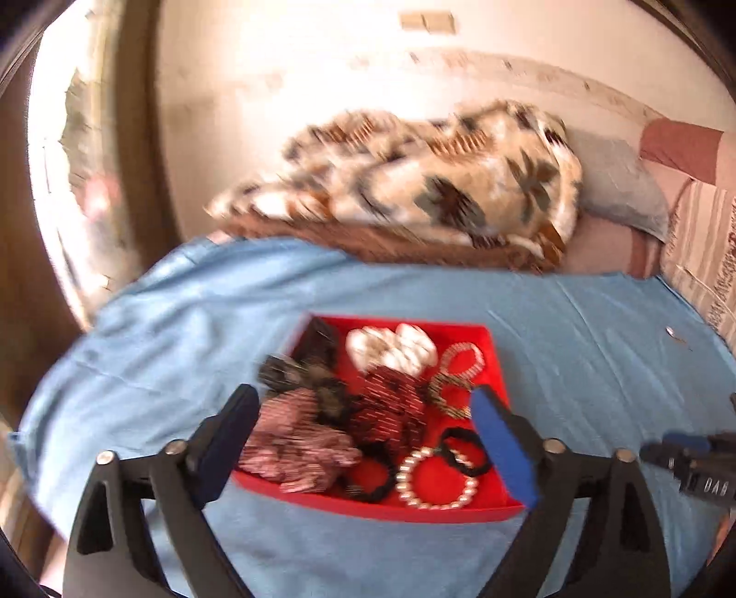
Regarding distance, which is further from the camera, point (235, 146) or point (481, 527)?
point (235, 146)

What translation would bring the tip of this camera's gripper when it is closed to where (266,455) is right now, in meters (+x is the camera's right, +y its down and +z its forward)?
(-0.073, 0.073, 0.048)

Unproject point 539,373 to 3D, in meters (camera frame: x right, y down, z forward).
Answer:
(0.220, 0.082, 0.303)

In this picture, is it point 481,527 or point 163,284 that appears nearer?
point 481,527

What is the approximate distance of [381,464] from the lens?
0.718 feet

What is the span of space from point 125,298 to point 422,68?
1013 millimetres

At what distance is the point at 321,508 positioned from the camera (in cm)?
18.2

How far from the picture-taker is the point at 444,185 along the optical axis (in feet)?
1.607

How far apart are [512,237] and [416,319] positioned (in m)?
0.310

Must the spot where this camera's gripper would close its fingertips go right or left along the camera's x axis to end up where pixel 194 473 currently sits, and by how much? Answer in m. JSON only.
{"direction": "left", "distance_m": 0.047}

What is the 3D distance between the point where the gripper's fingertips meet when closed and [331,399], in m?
0.123

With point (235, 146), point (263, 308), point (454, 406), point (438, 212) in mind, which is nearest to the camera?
point (454, 406)

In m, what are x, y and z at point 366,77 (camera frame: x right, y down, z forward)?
(0.002, -0.713, 0.658)

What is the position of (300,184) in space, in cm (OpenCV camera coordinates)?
(-15.7, -29.8, 62.3)

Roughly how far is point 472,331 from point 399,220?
28.5 cm

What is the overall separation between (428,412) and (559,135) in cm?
66.8

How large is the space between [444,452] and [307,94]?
994 millimetres

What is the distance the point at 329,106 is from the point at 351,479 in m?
0.950

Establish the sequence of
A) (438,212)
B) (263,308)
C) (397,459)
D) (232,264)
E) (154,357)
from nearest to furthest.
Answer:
(397,459) < (154,357) < (263,308) < (438,212) < (232,264)

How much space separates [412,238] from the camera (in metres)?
0.568

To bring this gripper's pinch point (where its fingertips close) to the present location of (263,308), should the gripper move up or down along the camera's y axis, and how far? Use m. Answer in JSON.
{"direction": "up", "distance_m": 0.034}

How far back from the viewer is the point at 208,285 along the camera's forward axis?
51.8 cm

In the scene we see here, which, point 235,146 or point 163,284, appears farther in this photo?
point 235,146

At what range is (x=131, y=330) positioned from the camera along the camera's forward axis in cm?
38.1

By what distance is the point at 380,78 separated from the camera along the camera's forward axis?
2.146ft

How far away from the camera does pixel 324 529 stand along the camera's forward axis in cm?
17.0

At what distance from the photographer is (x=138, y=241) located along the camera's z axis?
797 millimetres
